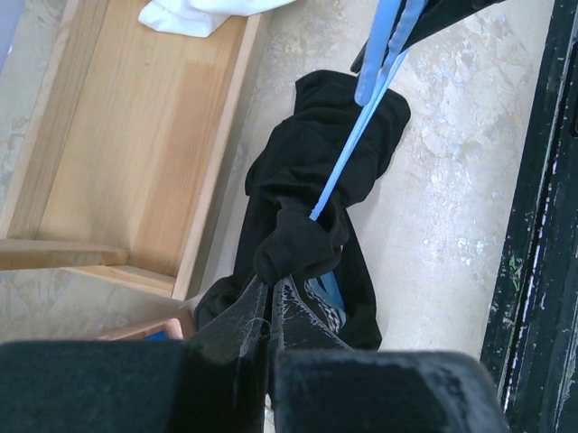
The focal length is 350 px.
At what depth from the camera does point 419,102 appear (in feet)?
1.50

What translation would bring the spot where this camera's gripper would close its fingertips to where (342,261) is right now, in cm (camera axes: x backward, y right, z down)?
(-28.5, 6.9, 2.6)

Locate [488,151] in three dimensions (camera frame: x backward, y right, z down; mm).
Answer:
(-452, 253, -89)

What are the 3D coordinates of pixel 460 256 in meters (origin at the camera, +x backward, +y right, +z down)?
(-0.442, 0.211, 0.047)

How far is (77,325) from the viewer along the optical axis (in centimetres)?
44.3

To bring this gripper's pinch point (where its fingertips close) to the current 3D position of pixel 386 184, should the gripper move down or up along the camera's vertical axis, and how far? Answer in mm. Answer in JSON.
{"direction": "up", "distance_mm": 70}

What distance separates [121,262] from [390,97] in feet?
1.28

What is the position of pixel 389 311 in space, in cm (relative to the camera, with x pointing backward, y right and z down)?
(-43.8, 12.0, 11.5)

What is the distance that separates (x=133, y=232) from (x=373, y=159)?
313 millimetres

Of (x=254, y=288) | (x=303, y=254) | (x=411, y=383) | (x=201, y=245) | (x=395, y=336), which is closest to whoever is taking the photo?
(x=411, y=383)

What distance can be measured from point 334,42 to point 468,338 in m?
0.42

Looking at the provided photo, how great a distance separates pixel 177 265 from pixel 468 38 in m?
0.48

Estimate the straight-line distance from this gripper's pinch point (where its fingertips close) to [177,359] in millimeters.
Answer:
112

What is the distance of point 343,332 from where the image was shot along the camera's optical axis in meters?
0.37

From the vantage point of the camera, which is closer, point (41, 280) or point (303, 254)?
point (303, 254)

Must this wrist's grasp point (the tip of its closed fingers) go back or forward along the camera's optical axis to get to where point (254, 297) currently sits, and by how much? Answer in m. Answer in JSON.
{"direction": "back", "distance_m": 0.038}

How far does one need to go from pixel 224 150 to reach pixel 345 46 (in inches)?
8.67

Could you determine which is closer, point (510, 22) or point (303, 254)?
point (303, 254)

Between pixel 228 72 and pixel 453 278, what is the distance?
39.3 cm

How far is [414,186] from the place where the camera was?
0.45m

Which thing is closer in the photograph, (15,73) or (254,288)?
(254,288)

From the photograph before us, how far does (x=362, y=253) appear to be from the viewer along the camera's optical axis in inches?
17.47

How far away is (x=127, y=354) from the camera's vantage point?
33mm

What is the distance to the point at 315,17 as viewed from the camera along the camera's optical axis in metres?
0.47

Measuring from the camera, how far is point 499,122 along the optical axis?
455mm

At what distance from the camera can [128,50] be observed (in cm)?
46.4

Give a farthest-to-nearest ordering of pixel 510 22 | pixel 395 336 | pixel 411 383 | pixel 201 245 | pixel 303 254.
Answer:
1. pixel 510 22
2. pixel 395 336
3. pixel 201 245
4. pixel 303 254
5. pixel 411 383
